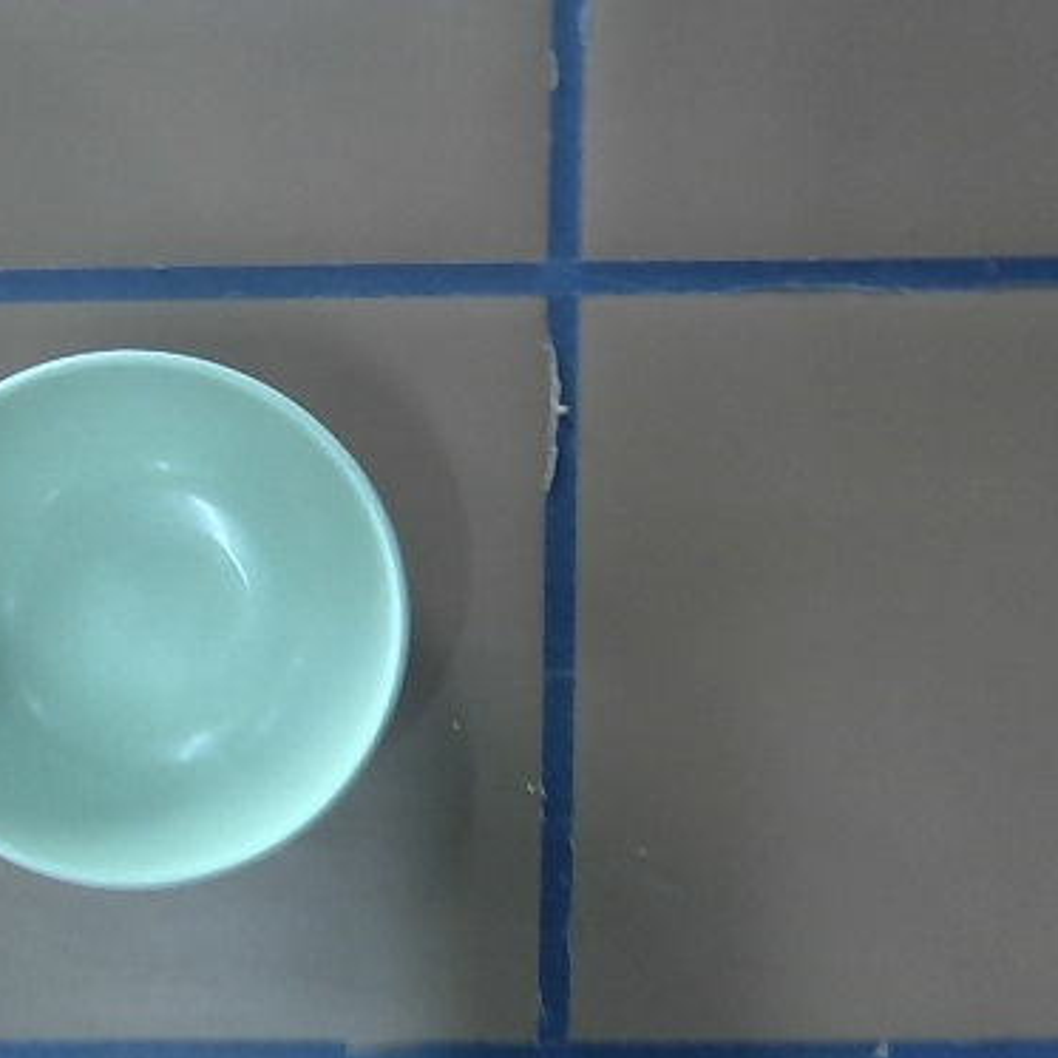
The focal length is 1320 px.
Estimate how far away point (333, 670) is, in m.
0.380
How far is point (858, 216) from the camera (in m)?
0.388
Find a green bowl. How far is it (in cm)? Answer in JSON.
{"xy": [134, 597], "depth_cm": 39.7}
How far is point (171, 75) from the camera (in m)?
0.390
